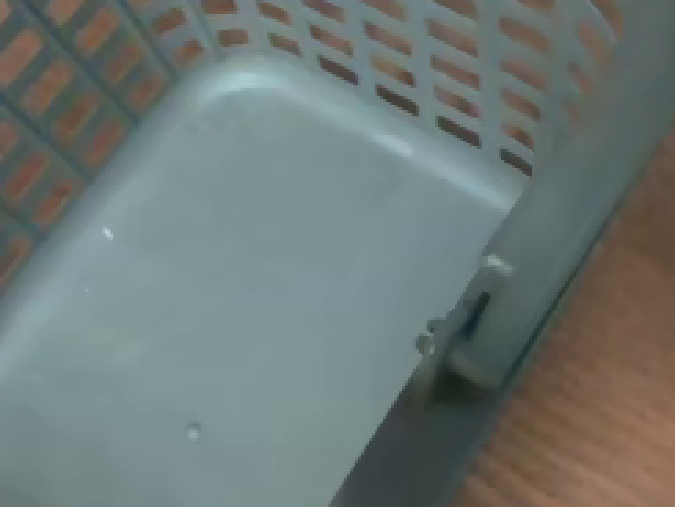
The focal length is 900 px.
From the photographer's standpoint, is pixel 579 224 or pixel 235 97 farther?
pixel 235 97

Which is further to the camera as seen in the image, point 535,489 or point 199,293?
point 199,293

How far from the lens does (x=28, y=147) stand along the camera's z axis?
43.4 cm

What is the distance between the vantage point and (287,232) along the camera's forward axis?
46.3 centimetres

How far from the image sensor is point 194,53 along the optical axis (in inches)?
18.86

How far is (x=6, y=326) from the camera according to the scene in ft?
1.538

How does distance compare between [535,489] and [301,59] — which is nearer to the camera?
[535,489]

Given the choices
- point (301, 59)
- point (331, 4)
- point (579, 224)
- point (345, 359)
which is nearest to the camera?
point (579, 224)

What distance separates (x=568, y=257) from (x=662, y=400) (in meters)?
0.287

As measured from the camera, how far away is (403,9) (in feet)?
1.218

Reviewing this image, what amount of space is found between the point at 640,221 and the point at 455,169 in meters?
0.100

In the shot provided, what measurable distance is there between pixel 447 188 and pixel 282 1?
0.388 feet

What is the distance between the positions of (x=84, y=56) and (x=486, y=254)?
32.0 centimetres

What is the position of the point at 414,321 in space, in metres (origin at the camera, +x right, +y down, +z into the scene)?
(0.039, 0.033, 0.435)

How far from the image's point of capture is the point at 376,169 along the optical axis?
0.463m

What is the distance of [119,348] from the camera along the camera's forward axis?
1.516ft

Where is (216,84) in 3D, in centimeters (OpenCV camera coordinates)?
(-6.0, -8.8, 48.9)

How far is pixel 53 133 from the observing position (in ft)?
1.441

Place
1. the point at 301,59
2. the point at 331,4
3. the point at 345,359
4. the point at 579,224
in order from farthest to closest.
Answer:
the point at 301,59 → the point at 345,359 → the point at 331,4 → the point at 579,224

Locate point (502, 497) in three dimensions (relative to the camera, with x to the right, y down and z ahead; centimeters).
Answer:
(7.8, 11.5, 41.2)

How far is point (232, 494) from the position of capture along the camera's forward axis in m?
0.427

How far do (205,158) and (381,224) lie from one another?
0.328ft

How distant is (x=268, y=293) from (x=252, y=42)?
12.8 centimetres
